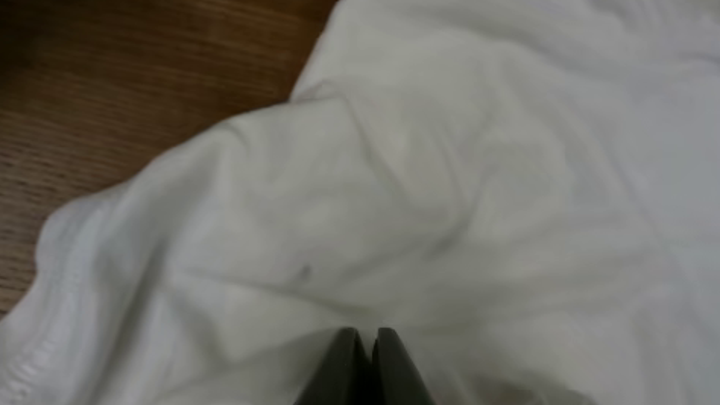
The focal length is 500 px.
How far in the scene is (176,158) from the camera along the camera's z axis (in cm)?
13.4

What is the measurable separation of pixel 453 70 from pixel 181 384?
14.1cm

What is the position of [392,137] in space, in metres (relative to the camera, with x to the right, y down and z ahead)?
(0.011, -0.022, 0.168)

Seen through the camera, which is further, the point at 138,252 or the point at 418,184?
the point at 418,184

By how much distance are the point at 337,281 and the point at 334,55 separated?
0.078 meters

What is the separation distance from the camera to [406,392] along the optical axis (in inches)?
2.73

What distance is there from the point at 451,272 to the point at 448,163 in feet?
0.128

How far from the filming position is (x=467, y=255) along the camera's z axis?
0.177m

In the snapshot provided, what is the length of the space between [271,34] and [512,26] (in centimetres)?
10.0

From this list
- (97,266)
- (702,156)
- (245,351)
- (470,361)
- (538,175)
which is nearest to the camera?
(97,266)

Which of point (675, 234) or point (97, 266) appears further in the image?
point (675, 234)

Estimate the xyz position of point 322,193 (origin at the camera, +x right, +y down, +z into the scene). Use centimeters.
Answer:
(-1.1, -0.3, 14.7)

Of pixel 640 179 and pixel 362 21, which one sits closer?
pixel 362 21

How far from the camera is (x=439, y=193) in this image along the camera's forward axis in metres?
0.170

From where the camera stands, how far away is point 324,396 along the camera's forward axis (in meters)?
0.069

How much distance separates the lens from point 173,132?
0.501ft

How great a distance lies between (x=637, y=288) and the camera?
201mm

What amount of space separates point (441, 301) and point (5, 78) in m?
0.150

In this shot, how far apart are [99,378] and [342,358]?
0.274 ft

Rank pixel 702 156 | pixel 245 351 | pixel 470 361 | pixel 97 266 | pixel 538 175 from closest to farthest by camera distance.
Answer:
pixel 97 266 → pixel 245 351 → pixel 470 361 → pixel 538 175 → pixel 702 156

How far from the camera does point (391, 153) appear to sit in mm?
165

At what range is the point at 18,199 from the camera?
0.138m

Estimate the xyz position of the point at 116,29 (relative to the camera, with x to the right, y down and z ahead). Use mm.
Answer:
(-75, -54, 151)
